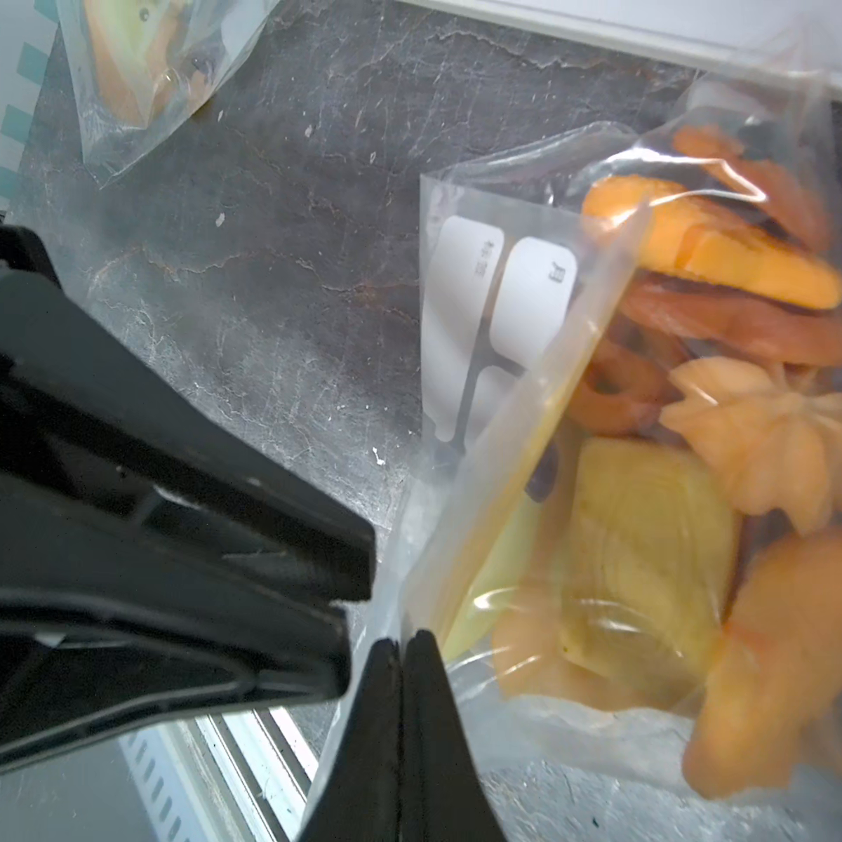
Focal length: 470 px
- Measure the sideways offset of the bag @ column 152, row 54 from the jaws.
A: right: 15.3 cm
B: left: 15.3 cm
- B
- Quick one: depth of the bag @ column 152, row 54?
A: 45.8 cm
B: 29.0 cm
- B
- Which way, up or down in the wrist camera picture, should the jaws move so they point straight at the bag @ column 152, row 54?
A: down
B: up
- B
